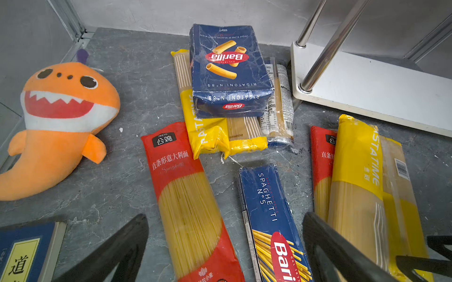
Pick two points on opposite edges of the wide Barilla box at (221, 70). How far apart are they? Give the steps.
Physical size ≈ 13.8 cm
Opposite edges: (191, 71), (265, 69)
Size in the image = √((265 - 191)² + (71 - 69)²) = 74 px
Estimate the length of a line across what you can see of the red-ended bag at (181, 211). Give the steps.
Physical size ≈ 8.1 cm
Opposite edges: (162, 219), (215, 200)
Size in the image = √((215 - 162)² + (219 - 200)²) = 56 px
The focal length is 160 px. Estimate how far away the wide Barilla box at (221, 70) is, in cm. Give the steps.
Distance from the camera = focal length × physical size / size in the image = 160 × 13.8 / 74 = 29.8 cm
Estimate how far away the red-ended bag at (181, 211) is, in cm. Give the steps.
Distance from the camera = focal length × physical size / size in the image = 160 × 8.1 / 56 = 23.1 cm
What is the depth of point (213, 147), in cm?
28.6
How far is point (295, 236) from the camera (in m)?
0.230
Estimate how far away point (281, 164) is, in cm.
31.9
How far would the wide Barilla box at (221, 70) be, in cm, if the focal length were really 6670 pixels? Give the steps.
Distance from the camera = focal length × physical size / size in the image = 6670 × 13.8 / 74 = 1243.9 cm
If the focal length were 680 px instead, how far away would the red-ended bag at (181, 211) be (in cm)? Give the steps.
Distance from the camera = focal length × physical size / size in the image = 680 × 8.1 / 56 = 98.4 cm
